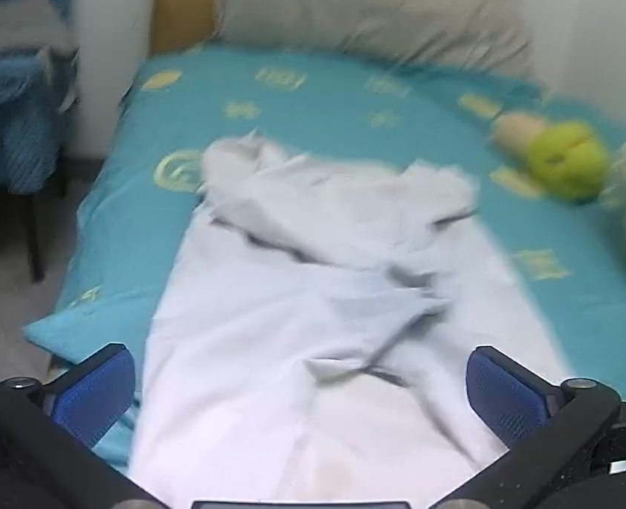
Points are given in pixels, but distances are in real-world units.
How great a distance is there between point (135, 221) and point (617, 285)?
45.3 centimetres

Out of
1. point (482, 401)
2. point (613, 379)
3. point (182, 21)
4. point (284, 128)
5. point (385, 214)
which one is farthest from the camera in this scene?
point (182, 21)

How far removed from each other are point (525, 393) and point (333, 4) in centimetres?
101.5

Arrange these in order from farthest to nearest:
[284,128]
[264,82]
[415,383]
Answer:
[264,82] → [284,128] → [415,383]

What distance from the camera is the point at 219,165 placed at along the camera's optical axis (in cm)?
50.6

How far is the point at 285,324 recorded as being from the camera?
0.33m

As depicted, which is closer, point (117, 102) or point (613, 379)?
point (613, 379)

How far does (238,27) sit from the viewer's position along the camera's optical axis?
1001 mm

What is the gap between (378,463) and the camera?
261 millimetres

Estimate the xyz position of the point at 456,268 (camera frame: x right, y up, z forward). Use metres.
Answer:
(0.110, -0.012, 0.418)

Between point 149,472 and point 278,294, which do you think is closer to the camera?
point 149,472

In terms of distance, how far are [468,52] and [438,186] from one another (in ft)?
2.17

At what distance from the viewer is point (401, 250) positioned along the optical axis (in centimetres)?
40.9

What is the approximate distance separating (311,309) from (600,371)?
8.56 inches

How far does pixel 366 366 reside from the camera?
320mm

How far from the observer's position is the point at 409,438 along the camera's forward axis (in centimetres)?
28.1

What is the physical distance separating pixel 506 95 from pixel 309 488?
0.97 m

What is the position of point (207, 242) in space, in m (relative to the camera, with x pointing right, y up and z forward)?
(-0.075, 0.008, 0.390)

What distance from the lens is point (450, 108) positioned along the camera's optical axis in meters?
0.91

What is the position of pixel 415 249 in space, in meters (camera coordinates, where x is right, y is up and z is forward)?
(0.078, 0.004, 0.422)

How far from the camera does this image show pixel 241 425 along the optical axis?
25.9 centimetres

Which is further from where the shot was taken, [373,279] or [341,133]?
[341,133]

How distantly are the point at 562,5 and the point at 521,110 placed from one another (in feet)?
1.90
